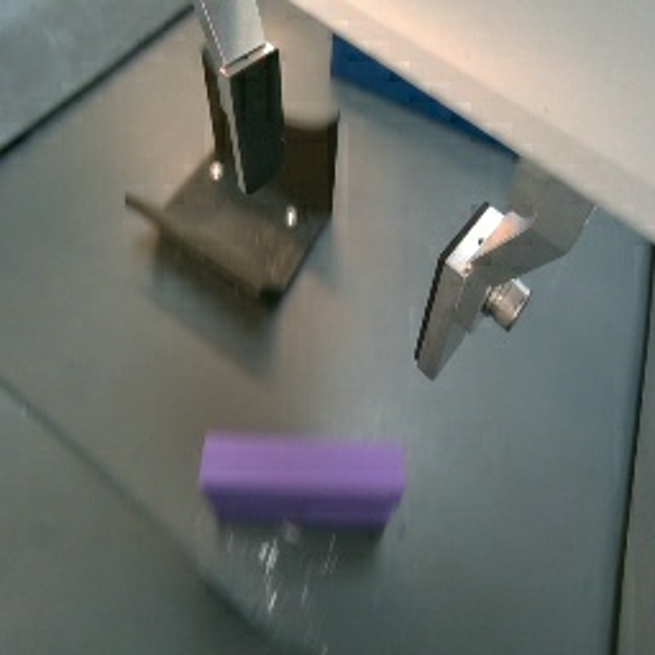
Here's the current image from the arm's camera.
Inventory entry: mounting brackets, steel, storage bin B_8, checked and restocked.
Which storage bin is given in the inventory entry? The mounting brackets are in storage bin B_8.
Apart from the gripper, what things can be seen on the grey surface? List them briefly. Purple block, dark angled bracket, partly hidden blue object
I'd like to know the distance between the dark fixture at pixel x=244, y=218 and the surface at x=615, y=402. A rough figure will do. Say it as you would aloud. Thirty centimetres
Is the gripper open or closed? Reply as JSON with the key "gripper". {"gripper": "open"}
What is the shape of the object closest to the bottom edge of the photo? A long rectangular block
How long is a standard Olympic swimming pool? 50 metres
